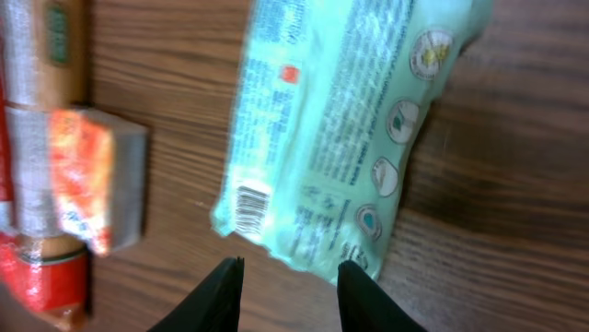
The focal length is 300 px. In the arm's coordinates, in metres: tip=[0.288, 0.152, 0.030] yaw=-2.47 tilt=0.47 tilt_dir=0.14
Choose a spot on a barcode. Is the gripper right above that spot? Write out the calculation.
Barcode: at (252, 198)
Spot straight below the gripper: (312, 248)
Gap right in the image: about -0.027 m
Gap up in the image: about 0.016 m
Image right, in the arm's axes = (cos(yaw), sin(yaw)) = (cos(-2.47), sin(-2.47)) = (-0.783, -0.622)
Image up, in the arm's axes = (-sin(yaw), cos(yaw)) = (0.622, -0.783)
Move = gap right * image right + gap up * image up = -0.027 * (-0.783, -0.622) + 0.016 * (0.622, -0.783) = (0.031, 0.004) m
New position = tip + move = (0.288, 0.152) + (0.031, 0.004) = (0.319, 0.156) m
Length of the move = sqrt(0.031^2 + 0.004^2) = 0.031 m
Lined up (within 0.02 m)? 0.031 >= 0.02, so no
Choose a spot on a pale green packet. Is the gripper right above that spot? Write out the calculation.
Pale green packet: at (348, 61)
Spot straight below the gripper: (312, 248)
Gap right in the image: about 0.012 m
Gap up in the image: about 0.066 m
Image right, in the arm's axes = (cos(yaw), sin(yaw)) = (cos(-2.47), sin(-2.47)) = (-0.783, -0.622)
Image up, in the arm's axes = (-sin(yaw), cos(yaw)) = (0.622, -0.783)
Move = gap right * image right + gap up * image up = 0.012 * (-0.783, -0.622) + 0.066 * (0.622, -0.783) = (0.032, -0.059) m
New position = tip + move = (0.288, 0.152) + (0.032, -0.059) = (0.320, 0.093) m
Length of the move = sqrt(0.032^2 + (-0.059)^2) = 0.067 m
Lined up (within 0.02 m)? 0.067 >= 0.02, so no
